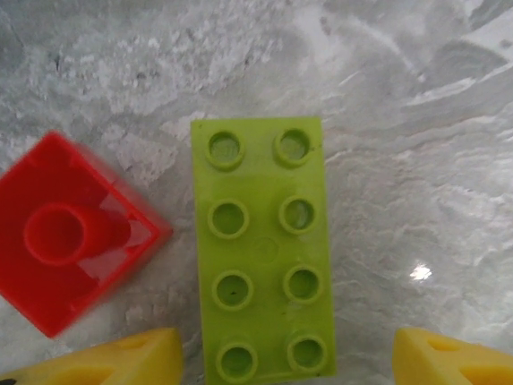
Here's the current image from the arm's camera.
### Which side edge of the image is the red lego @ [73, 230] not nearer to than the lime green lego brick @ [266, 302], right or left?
Right

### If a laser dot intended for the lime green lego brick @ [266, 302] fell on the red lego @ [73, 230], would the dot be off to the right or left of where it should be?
Left

